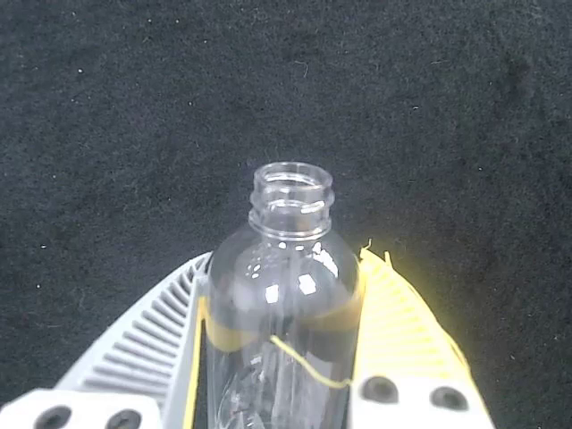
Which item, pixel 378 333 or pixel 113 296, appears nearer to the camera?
pixel 378 333

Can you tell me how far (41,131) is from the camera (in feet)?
0.563

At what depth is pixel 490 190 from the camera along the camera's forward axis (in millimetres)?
191

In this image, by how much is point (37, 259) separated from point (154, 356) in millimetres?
110

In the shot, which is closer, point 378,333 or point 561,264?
point 378,333

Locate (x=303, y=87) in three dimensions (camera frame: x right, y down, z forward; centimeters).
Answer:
(1.2, -5.5, 18.3)

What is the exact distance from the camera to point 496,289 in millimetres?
190

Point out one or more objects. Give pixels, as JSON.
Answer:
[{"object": "clear bottle", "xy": [287, 277]}]

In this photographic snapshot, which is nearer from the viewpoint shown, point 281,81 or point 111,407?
point 111,407

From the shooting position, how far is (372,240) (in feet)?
0.608

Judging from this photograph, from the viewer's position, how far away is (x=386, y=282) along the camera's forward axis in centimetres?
11.3

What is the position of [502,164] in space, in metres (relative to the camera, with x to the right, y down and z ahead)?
(0.107, -0.021, 0.191)

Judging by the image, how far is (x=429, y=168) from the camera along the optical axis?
188 millimetres

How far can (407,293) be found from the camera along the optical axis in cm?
10.8

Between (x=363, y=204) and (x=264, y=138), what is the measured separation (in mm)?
54

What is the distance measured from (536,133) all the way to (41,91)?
22.4 centimetres

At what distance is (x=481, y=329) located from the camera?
189 millimetres

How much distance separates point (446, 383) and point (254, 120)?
13.3cm
